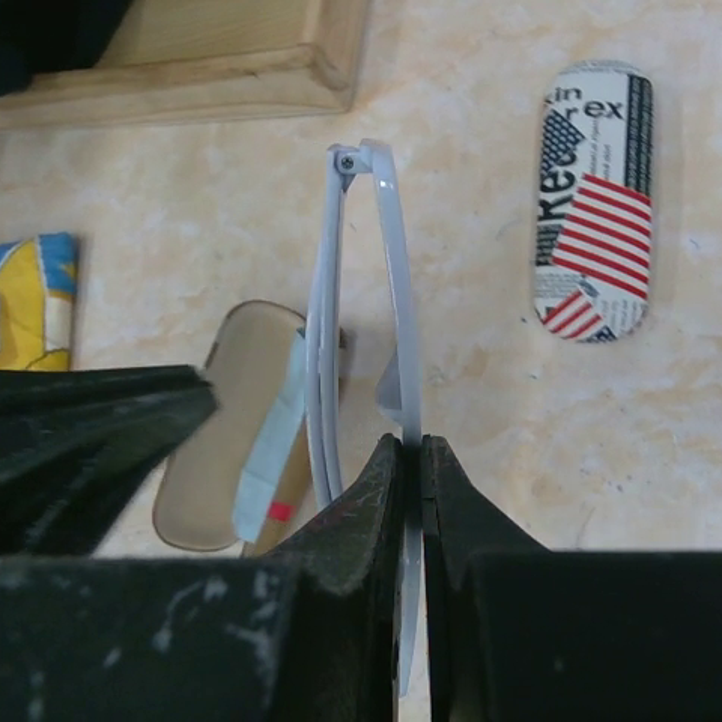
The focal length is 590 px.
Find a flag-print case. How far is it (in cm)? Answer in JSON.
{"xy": [593, 236], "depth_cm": 30.7}
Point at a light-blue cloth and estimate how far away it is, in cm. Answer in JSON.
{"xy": [269, 455], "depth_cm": 36.8}
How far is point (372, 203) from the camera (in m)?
0.391
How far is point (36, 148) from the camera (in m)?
0.496
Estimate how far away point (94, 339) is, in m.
0.446
